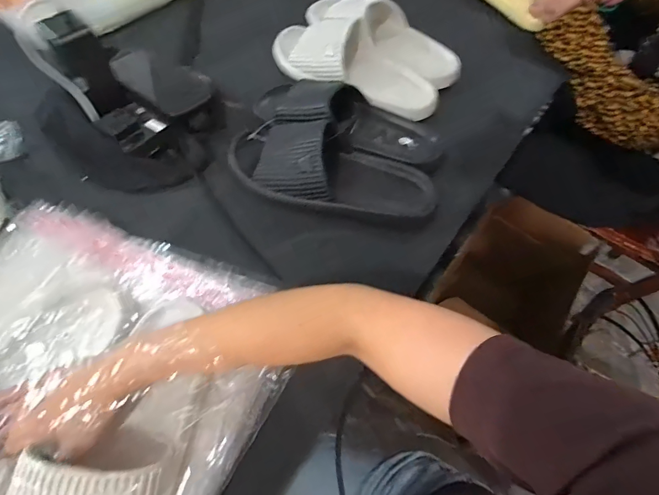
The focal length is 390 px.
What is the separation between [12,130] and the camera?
544 millimetres

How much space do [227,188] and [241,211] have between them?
0.132 feet

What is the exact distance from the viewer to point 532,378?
0.236m

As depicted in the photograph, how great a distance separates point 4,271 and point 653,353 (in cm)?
128.4

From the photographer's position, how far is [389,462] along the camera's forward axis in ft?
1.935

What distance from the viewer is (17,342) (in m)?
0.332

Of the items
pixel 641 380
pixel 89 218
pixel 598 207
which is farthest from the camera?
pixel 641 380

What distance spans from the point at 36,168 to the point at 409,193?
1.657 feet

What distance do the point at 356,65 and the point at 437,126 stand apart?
16.9 centimetres

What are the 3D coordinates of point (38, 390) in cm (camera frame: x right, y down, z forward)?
(-22.6, 11.1, 30.3)

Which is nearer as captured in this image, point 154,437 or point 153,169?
point 154,437

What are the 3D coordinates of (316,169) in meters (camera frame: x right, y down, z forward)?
(-0.016, -0.096, 0.481)

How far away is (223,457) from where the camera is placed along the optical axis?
1.157ft

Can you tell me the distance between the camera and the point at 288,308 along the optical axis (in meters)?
0.318

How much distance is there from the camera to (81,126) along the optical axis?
1.686 ft

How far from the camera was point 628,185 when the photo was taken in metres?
0.912

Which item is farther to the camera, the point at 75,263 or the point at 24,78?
the point at 24,78

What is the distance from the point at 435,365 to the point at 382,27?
0.632 meters

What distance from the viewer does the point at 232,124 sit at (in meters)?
0.581

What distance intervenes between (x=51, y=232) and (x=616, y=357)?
1.615m

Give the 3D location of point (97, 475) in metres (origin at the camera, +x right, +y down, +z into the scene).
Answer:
(-0.174, 0.172, 0.293)

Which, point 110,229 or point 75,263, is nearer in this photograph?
point 75,263

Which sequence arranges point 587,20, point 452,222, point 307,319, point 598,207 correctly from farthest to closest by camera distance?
point 598,207
point 587,20
point 452,222
point 307,319
